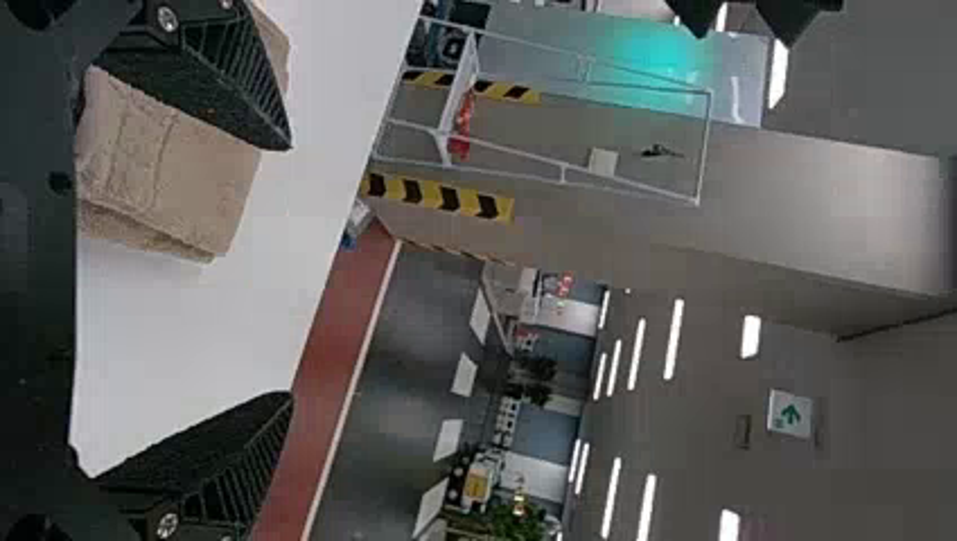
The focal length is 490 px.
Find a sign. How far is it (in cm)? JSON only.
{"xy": [788, 413], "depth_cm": 278.9}
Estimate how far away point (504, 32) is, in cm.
266.9
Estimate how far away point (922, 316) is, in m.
2.188
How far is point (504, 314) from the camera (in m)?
9.690
